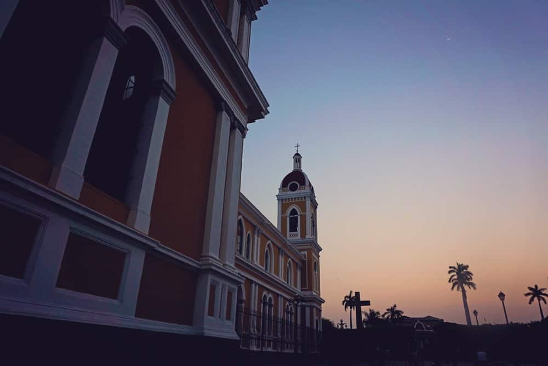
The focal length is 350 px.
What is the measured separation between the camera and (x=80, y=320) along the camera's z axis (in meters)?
3.96

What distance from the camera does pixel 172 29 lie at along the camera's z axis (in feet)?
21.3

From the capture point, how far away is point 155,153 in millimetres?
5867

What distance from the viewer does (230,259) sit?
25.5 ft

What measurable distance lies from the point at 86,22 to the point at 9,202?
9.64 ft

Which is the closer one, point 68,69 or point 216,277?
point 68,69

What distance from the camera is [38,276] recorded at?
3594 millimetres

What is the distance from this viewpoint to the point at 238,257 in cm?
1767

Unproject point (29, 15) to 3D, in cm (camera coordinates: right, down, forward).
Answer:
(-342, -235, 484)

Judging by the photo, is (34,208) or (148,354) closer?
(34,208)

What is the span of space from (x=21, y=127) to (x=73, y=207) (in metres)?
1.75

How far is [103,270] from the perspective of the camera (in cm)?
451

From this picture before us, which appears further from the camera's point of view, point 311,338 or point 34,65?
point 311,338

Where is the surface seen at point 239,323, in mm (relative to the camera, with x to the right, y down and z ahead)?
(-811, 3271, 8062)

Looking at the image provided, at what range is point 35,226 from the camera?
3.68 metres

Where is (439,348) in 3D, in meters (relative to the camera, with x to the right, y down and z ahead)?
(9.24, 9.25, 19.33)

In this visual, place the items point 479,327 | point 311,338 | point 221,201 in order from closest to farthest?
point 221,201 → point 311,338 → point 479,327

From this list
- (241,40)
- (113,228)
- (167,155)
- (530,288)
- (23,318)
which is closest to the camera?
(23,318)

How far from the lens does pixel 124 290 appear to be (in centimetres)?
477

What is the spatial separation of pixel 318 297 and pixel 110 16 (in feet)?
97.5

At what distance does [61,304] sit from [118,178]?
8.19 feet

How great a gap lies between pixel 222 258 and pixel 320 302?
1036 inches

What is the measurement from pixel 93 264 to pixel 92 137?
164 centimetres
